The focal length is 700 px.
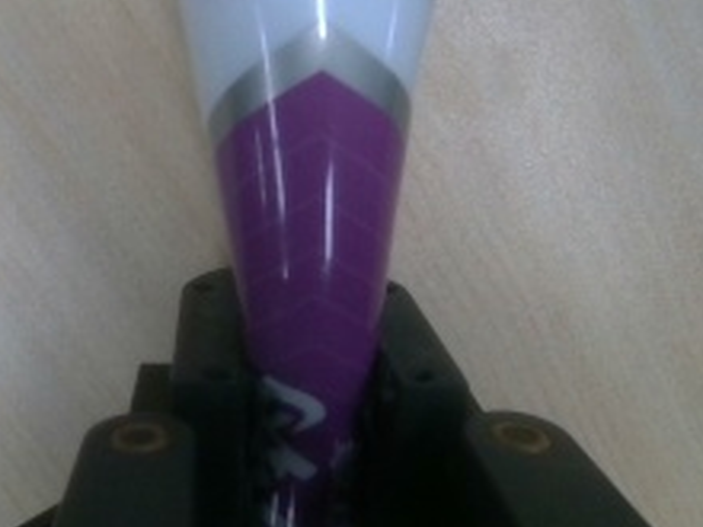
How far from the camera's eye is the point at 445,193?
109 millimetres

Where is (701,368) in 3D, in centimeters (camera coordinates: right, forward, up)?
(5.7, 12.7, -1.8)

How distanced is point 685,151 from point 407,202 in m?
0.04

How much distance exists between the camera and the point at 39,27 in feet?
0.30

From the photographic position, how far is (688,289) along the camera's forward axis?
12.1 cm

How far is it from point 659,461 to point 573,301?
0.04 m

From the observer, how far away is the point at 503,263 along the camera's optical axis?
0.11 meters

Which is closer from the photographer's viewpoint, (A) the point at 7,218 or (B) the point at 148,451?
(B) the point at 148,451

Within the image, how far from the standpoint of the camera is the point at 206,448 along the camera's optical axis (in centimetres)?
7.2

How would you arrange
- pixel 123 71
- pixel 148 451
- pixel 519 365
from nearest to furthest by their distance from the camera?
pixel 148 451
pixel 123 71
pixel 519 365

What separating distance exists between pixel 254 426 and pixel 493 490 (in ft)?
0.09

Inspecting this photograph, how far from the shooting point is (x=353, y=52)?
0.07 m

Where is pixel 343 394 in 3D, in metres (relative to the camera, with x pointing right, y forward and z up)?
(-0.001, 0.079, -0.015)

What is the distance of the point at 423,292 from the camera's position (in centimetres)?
11.4

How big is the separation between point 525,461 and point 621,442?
68 millimetres

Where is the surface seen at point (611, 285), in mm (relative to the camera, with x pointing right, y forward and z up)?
(40, 119, -4)

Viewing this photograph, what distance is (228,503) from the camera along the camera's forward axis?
0.07m

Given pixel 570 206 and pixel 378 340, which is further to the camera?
pixel 570 206

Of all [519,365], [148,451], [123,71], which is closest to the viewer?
[148,451]

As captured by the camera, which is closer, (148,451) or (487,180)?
(148,451)

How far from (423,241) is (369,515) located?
0.149ft

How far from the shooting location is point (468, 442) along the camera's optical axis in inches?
2.84

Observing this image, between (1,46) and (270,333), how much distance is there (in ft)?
0.19
